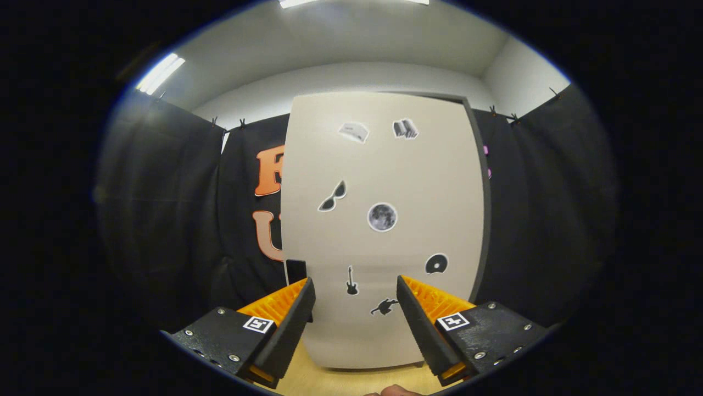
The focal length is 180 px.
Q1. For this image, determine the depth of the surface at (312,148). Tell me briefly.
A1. Roughly 27.8 centimeters.

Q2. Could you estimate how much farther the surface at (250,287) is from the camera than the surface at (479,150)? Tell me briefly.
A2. 50.2 centimeters, approximately.

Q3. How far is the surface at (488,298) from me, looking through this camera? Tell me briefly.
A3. Maybe 64.3 centimeters.

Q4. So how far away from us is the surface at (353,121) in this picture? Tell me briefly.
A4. It's roughly 28.1 centimeters from the lens.

